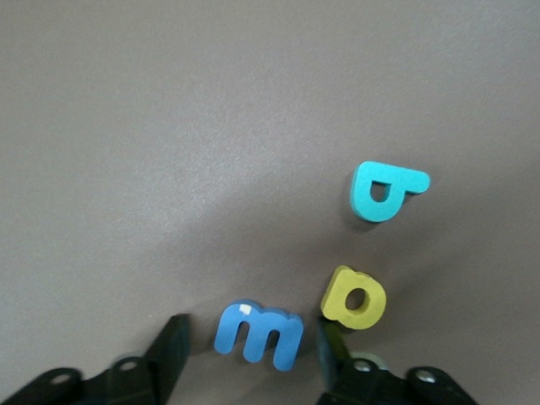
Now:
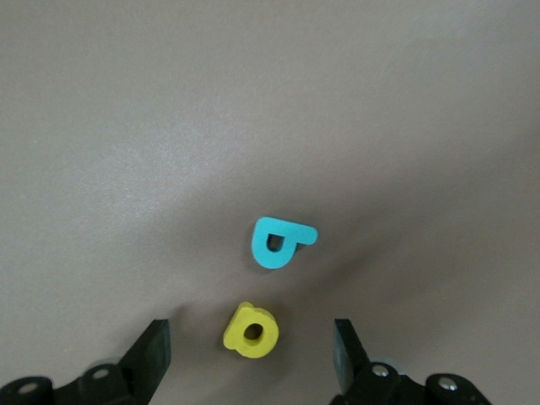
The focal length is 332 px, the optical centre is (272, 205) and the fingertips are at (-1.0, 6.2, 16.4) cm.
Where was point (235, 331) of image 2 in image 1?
[335, 299]
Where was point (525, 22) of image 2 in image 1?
out of view
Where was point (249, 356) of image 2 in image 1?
[354, 328]
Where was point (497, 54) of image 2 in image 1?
out of view
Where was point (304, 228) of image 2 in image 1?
[414, 173]
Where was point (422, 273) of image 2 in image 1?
out of view
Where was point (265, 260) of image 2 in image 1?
[369, 212]
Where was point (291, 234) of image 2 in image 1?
[398, 180]
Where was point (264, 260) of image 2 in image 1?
[369, 212]
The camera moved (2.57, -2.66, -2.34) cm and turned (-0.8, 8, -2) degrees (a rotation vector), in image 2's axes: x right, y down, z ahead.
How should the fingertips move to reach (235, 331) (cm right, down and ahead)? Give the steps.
Same point in image 1: (335, 299)
Lens distortion: small
Without the rotation = (335, 299) rotated by (0.8, -8, 2) degrees = (285, 294)
Shift in x = 285 − 235 = 50 px
Pixels from centre = 285 − 272 = 13 px
Depth = (focal length × move right − pixels from centre × move ahead) / shift = (332 × 2.57 − 13 × (-2.34)) / 50 = (853.24 − (-30.42)) / 50 = 883.66 / 50 = 17.7 cm
Right of the camera = (x − centre x) × depth / focal length = (235 − 272) × 17.7 / 332 = -2.0 cm
Down from the camera = (y − centre y) × depth / focal length = (331 − 205) × 17.7 / 332 = 6.7 cm
From the fingertips = (right, down, depth) − fingertips = (-2.0, 6.7, 17.7) − (-1.0, 6.2, 16.4) = (-1.0, 0.5, 1.3) cm
If I closed now, would that point be between the fingertips? maybe
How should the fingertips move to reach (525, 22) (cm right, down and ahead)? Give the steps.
Same point in image 1: out of view, so can't triangulate
Estimated depth ≈ 19.0 cm
Right of the camera ≈ 14.6 cm
Down from the camera ≈ -10.6 cm
From the fingertips = (right, down, depth) − fingertips = (14.6, -10.6, 19.0) − (-1.0, 6.2, 16.4) = (15.6, -16.8, 2.6) cm
If I closed now, would that point be between the fingertips? no
